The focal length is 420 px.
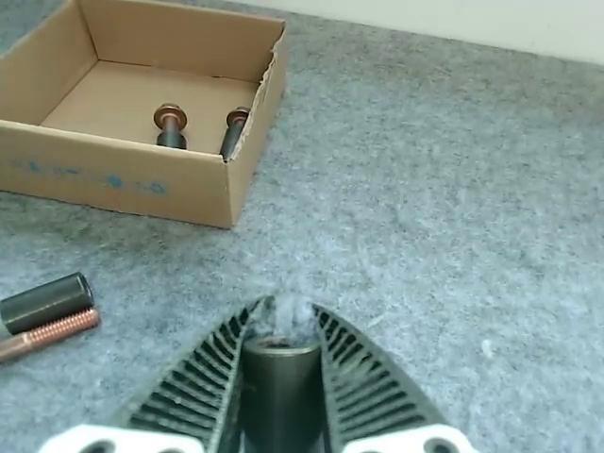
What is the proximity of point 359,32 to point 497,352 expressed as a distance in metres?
0.31

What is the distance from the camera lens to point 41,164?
220 mm

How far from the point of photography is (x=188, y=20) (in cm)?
29.6

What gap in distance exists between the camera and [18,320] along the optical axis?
0.602 ft

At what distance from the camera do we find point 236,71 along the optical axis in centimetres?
31.9

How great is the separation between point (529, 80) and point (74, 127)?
1.146 ft

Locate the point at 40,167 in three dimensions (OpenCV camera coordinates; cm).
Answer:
(-14.1, -3.1, 22.1)

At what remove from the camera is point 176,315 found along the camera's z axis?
0.20 m

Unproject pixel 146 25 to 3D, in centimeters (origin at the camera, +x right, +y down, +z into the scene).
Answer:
(-11.8, -14.2, 30.3)

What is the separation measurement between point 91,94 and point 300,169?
0.532ft

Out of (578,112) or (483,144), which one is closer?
(483,144)

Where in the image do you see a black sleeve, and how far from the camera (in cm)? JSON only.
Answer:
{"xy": [281, 378], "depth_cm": 9.9}

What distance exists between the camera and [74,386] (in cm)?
18.0

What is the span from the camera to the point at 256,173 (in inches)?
10.54

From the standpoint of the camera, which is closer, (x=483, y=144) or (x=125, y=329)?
(x=125, y=329)

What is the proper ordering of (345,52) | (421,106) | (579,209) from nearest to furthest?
(579,209) < (421,106) < (345,52)

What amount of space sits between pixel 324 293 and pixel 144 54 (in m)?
0.23

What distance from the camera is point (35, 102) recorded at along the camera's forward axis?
0.27 meters
